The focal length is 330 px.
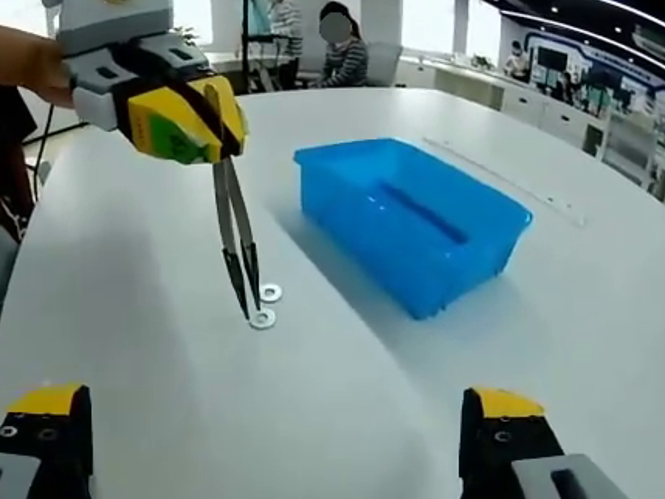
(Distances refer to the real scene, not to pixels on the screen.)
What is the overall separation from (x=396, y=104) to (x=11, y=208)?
1084 mm

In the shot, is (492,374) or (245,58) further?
(245,58)

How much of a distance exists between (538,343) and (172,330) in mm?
234

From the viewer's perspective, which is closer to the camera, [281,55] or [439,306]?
[439,306]

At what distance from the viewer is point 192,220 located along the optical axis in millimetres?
265

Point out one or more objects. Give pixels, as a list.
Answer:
- tweezers (234,240)

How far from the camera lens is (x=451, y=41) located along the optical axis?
15.444 feet

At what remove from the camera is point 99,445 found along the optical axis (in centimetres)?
10.5

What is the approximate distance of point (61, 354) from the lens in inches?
5.43

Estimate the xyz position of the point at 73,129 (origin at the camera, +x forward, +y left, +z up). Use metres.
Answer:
(2.955, 3.179, 1.543)

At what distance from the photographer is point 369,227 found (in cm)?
21.4

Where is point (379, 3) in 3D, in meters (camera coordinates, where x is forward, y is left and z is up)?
(3.366, -0.750, 3.158)

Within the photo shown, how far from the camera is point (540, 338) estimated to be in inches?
7.40

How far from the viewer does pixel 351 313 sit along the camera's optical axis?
0.20 metres

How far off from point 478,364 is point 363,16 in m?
4.40

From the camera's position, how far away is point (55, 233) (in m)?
0.23

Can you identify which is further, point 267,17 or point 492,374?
point 267,17

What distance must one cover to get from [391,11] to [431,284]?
4.70 meters
